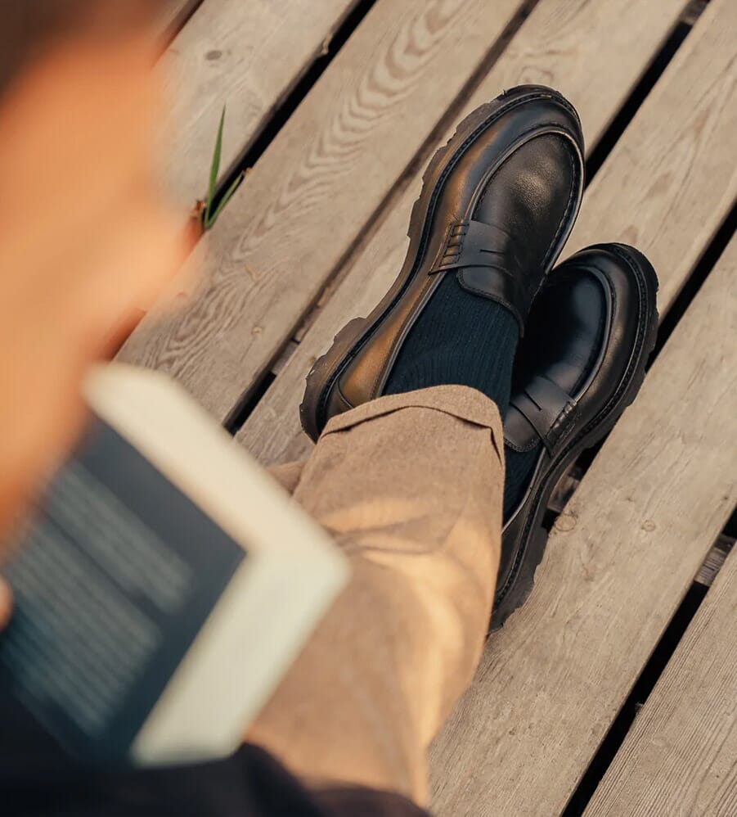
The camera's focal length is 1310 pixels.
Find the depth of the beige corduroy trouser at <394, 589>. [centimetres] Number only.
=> 67.5
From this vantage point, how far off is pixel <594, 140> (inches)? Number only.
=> 38.8
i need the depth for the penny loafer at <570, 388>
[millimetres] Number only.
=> 924
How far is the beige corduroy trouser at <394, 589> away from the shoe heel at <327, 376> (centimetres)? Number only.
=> 24.4
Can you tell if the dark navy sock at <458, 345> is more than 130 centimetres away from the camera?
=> No.
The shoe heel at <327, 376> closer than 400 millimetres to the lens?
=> No.
